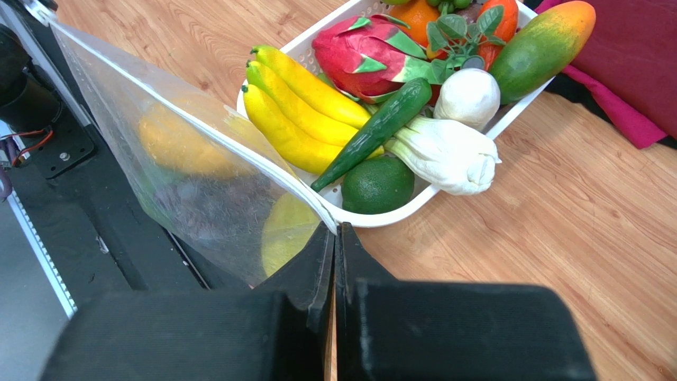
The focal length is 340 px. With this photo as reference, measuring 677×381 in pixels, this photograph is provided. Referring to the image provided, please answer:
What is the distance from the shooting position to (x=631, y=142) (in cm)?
42.6

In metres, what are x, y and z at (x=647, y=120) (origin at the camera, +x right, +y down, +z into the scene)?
(0.383, -0.083, 0.412)

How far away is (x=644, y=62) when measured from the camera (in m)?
0.414

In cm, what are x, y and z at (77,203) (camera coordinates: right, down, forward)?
(-31.7, 1.8, 41.7)

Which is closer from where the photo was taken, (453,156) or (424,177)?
(453,156)

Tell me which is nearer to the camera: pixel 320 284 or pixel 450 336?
pixel 450 336

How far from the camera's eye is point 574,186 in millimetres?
408

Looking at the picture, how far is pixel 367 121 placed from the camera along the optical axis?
0.368 metres

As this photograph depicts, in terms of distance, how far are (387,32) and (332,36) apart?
0.061 m

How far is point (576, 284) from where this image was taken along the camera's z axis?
1.195 feet

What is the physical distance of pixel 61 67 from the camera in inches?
20.28

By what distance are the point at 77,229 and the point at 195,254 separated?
14.9 cm

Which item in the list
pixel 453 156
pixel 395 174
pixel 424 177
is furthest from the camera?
pixel 395 174

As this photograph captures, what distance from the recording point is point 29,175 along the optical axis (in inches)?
17.13

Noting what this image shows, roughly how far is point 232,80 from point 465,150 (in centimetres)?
35.9

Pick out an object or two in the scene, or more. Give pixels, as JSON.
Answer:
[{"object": "bag", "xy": [199, 186]}]

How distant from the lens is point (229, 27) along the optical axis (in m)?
0.533

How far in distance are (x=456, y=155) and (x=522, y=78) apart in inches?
5.19
